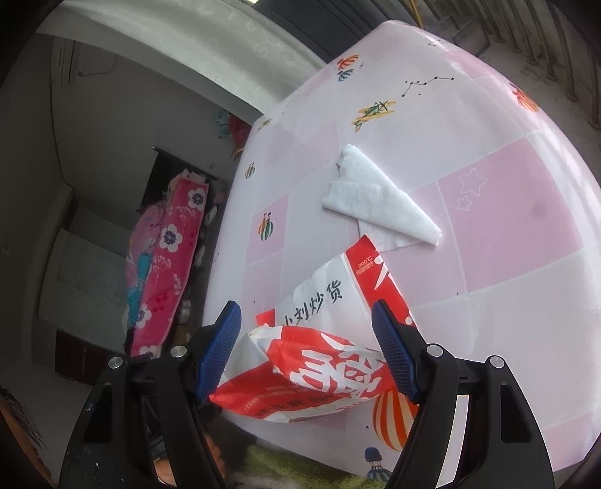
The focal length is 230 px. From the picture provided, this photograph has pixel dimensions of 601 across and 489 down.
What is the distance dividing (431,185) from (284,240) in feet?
0.618

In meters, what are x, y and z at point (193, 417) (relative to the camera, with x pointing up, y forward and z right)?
(-0.046, 0.045, -0.031)

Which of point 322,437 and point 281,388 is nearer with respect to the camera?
point 281,388

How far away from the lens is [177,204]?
1978 millimetres

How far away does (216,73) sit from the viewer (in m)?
0.605

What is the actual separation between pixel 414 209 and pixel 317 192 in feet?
0.454

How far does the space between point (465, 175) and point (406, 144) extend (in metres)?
0.075

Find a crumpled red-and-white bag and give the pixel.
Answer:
(319, 380)

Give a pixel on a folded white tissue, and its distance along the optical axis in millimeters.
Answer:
(379, 199), 192 millimeters

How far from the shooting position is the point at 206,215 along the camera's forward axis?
7.685ft

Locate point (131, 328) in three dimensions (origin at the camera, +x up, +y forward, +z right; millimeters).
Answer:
(-843, 1813, -1824)

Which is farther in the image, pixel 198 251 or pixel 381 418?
pixel 198 251

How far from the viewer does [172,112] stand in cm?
151.8

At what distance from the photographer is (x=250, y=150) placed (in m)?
0.559

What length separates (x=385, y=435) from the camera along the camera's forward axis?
0.377ft

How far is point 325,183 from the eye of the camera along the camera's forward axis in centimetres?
27.2

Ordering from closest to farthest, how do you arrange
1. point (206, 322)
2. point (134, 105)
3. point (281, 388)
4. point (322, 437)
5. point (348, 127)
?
point (281, 388) → point (322, 437) → point (348, 127) → point (206, 322) → point (134, 105)

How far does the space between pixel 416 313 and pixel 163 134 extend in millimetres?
2443

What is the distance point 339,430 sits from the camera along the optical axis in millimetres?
141
